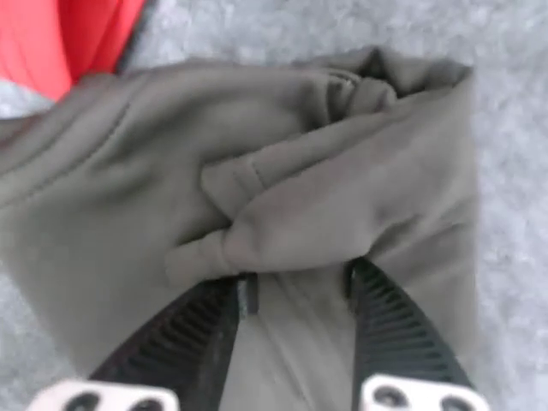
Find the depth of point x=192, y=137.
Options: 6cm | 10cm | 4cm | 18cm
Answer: 10cm
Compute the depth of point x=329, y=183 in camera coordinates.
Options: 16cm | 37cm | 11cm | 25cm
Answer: 11cm
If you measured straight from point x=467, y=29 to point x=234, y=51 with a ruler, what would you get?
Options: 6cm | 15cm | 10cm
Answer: 6cm
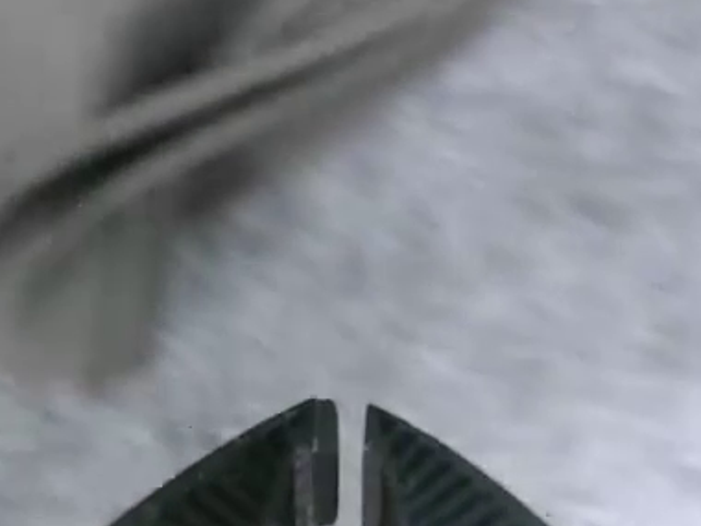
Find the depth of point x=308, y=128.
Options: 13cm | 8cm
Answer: 13cm
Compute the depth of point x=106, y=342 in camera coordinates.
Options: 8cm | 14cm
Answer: 14cm
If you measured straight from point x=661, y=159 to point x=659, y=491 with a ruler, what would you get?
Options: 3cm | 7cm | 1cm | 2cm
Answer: 7cm
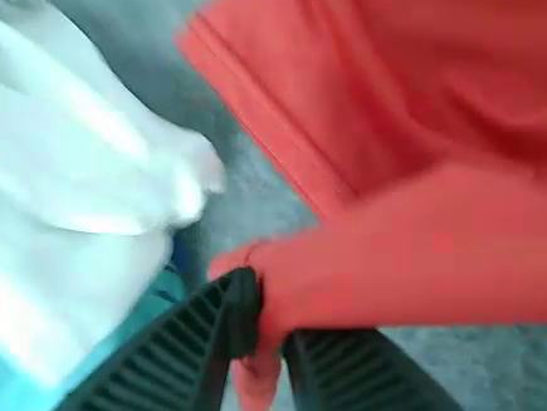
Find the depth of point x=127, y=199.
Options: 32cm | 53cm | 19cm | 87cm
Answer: 19cm
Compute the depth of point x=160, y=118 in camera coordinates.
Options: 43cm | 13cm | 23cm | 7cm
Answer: 23cm
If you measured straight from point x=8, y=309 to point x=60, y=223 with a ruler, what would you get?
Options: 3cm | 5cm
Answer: 3cm
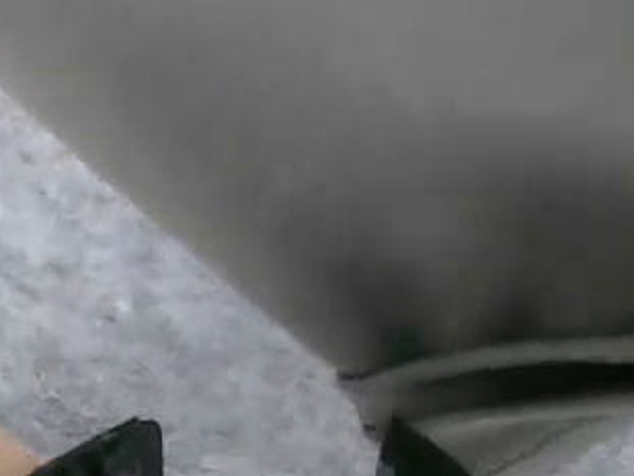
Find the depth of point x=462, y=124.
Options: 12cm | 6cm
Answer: 12cm
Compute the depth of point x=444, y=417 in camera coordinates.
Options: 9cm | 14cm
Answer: 14cm
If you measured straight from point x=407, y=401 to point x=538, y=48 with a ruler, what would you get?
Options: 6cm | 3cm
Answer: 6cm
